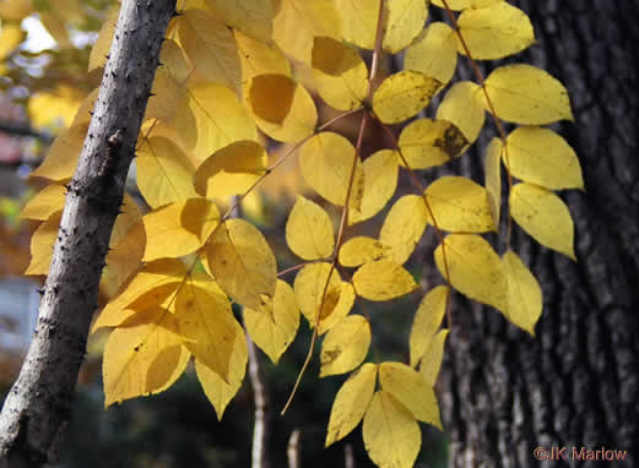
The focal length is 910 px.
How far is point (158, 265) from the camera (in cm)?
61.3
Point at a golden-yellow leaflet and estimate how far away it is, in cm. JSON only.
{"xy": [207, 325], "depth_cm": 60.4}
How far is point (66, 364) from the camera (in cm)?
53.4
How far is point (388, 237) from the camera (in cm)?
72.5
